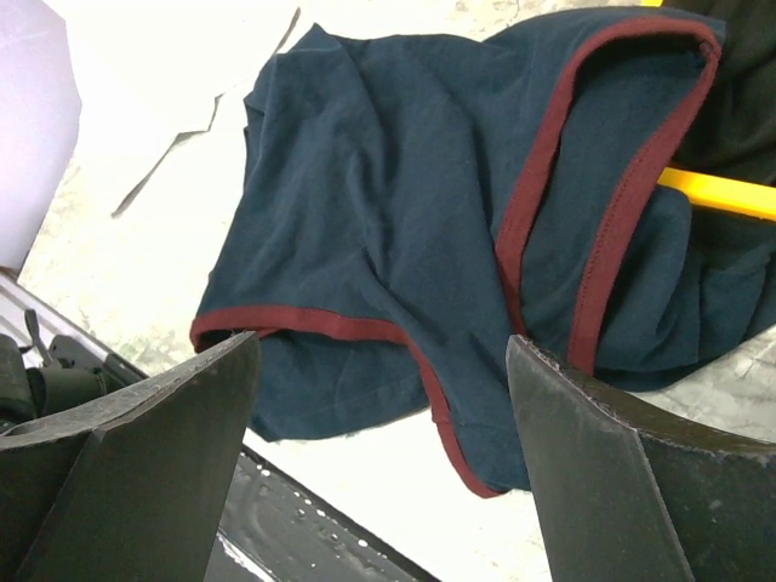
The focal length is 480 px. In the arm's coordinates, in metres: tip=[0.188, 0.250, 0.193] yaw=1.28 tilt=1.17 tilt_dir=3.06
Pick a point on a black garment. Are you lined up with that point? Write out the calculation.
Black garment: at (729, 142)
Where the gripper would land, going straight down: (496, 375)
Gap right in the image ≈ 0.125 m
Gap up in the image ≈ 0.114 m
Image right, in the arm's axes = (cos(yaw), sin(yaw)) = (cos(1.28), sin(1.28)) = (0.287, 0.958)
Image up, in the arm's axes = (-sin(yaw), cos(yaw)) = (-0.958, 0.287)
Move = gap right · image right + gap up · image up = 0.125 · (0.287, 0.958) + 0.114 · (-0.958, 0.287) = (-0.073, 0.152) m
New position = tip + move = (0.188, 0.250) + (-0.073, 0.152) = (0.115, 0.402) m
Length of the move = √((-0.073)² + 0.152²) = 0.169 m
Lined up (within 0.02 m)? 0.169 ≥ 0.02, so no
